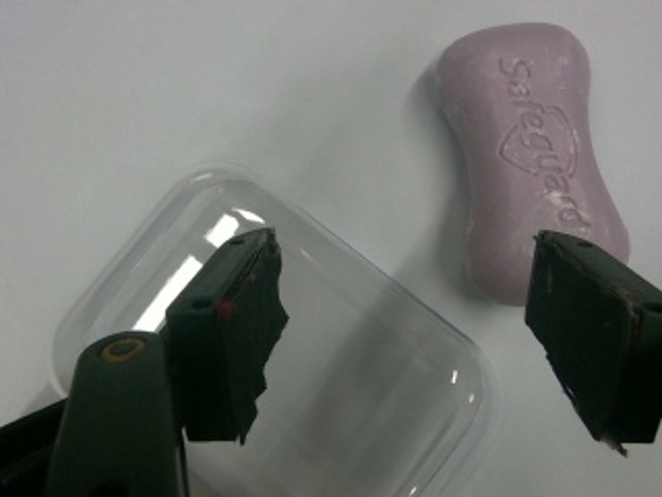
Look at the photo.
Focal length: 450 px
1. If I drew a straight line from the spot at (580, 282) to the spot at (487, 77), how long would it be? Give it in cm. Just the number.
8.3
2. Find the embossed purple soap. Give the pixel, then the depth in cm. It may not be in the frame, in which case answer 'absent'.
(530, 156), 13.1cm
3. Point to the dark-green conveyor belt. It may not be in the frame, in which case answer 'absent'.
absent
